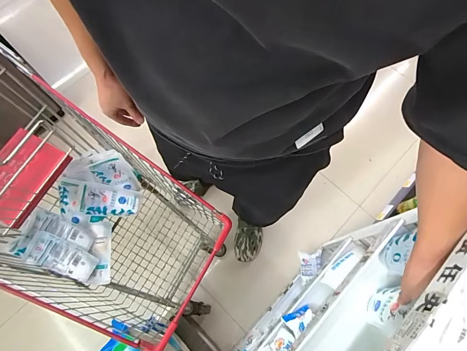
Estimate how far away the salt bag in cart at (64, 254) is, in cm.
90.4
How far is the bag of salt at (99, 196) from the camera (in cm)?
96.5
